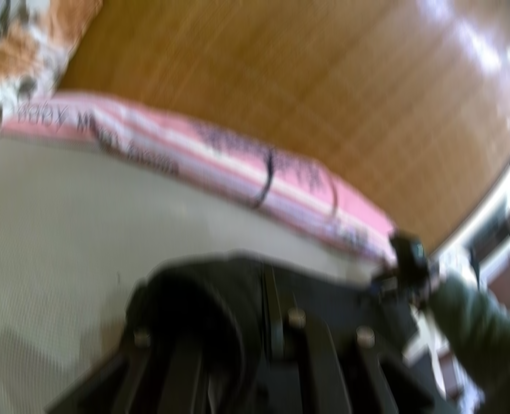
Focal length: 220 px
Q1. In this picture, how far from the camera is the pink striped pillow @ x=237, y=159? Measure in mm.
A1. 302 mm.

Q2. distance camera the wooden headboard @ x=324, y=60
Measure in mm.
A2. 360 mm.

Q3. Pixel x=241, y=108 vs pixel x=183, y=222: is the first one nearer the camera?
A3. Nope.

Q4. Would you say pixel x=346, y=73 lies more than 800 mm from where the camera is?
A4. Nope.

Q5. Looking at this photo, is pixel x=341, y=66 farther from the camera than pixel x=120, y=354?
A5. Yep.

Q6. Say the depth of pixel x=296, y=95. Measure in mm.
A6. 413 mm.

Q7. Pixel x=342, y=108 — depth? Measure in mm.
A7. 435 mm.

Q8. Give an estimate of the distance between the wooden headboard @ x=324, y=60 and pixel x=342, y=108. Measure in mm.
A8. 117 mm.

